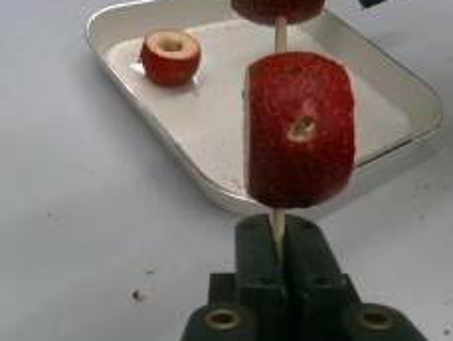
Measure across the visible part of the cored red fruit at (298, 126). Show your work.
Real span: about 2.6 cm
Edge pixels: (297, 52), (301, 206)
Apparent span = sqrt((301 - 297)^2 + (206 - 52)^2) = 154 px
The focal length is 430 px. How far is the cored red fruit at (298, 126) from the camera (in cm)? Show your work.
Distance from the camera = focal length * real span / apparent span = 430 * 2.6 / 154 = 7.3 cm
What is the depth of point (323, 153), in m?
0.068
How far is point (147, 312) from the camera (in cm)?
14.8
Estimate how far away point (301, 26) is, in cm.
27.9
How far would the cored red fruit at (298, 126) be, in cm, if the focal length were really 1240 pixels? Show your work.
Distance from the camera = focal length * real span / apparent span = 1240 * 2.6 / 154 = 20.9 cm
